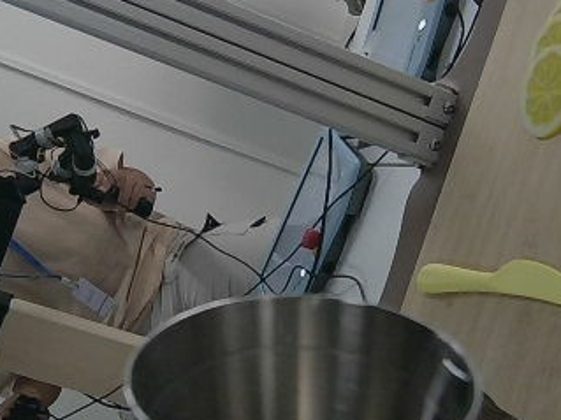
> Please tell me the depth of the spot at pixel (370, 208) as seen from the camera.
roughly 1086 mm
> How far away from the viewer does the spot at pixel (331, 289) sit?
roughly 1116 mm
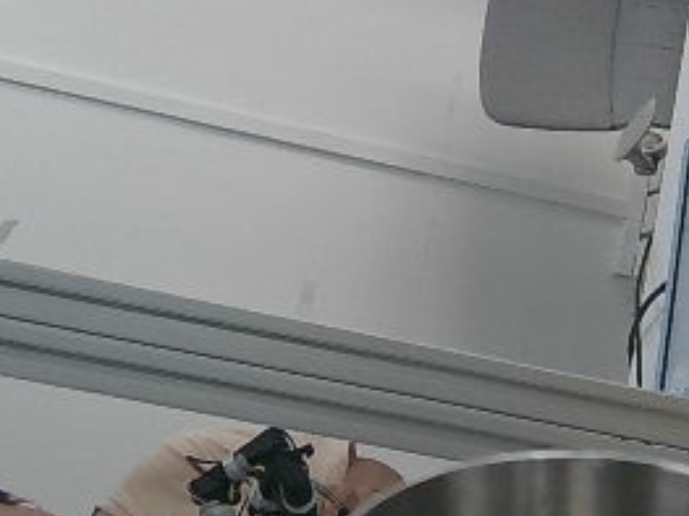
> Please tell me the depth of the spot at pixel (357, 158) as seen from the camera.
roughly 2720 mm
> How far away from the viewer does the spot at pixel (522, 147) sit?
roughly 2749 mm
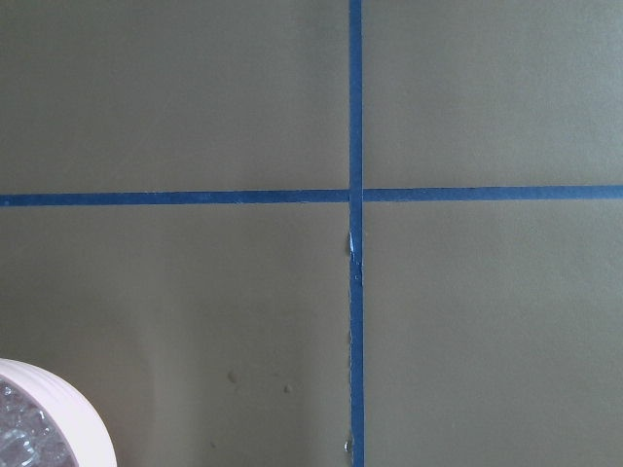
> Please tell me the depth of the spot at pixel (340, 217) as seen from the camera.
roughly 355 mm
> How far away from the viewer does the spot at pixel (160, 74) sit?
roughly 374 mm
